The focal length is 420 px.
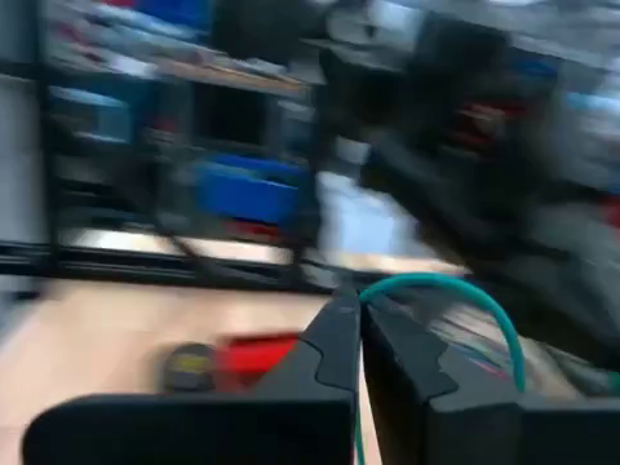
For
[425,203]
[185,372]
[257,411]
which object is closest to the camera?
[257,411]

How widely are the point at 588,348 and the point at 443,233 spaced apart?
0.100m

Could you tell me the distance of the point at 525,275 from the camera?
0.222 meters

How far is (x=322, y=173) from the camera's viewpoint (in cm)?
60.0

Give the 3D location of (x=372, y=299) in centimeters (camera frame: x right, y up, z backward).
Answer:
(1.4, -1.5, -9.5)

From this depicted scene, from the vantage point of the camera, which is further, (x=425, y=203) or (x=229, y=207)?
(x=229, y=207)

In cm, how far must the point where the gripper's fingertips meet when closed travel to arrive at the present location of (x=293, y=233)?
53.6

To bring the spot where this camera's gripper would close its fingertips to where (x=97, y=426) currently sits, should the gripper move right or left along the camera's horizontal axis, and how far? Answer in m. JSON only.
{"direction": "left", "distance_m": 0.031}

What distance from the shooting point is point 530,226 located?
8.86 inches

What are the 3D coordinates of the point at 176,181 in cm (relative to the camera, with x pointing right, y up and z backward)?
(-78.6, 30.0, -248.2)

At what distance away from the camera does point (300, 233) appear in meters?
0.641

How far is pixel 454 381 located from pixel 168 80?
8.212ft

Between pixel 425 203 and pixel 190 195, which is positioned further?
pixel 190 195

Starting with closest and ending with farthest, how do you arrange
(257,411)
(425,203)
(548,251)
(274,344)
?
(257,411) → (548,251) → (425,203) → (274,344)

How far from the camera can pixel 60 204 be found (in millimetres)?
581

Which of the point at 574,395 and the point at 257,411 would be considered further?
the point at 574,395

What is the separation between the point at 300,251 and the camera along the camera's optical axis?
0.662m

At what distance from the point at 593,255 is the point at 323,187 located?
0.412 meters

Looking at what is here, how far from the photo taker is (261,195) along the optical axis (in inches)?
82.93

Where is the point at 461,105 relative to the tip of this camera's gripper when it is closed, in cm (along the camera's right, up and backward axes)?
(7.2, 9.1, -12.4)

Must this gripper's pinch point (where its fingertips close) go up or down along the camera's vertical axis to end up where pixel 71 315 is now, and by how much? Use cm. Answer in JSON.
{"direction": "down", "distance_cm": 8.9}

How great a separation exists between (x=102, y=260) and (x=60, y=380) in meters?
0.249

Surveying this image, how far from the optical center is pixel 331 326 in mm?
81

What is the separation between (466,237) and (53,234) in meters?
0.573

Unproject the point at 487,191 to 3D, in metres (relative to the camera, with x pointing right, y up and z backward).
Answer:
(0.100, 0.023, -0.233)

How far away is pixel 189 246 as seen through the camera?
0.641 metres

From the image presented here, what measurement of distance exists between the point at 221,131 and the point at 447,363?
2.450 meters
